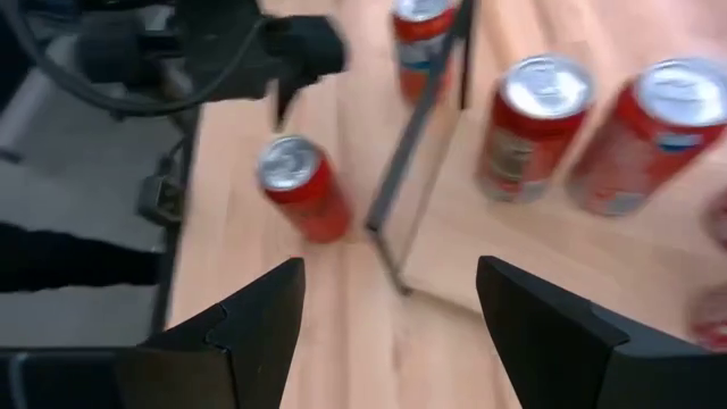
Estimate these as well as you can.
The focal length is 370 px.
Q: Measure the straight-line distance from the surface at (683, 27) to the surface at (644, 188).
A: ~308 millimetres
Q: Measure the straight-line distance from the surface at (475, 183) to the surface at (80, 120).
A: ~2050 millimetres
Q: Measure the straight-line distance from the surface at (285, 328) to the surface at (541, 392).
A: ~57 millimetres
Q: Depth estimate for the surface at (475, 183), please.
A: ~356 millimetres
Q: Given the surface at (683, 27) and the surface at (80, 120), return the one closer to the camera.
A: The surface at (683, 27)
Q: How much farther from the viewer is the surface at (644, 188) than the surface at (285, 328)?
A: ~194 millimetres
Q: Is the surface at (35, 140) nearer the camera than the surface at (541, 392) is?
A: No
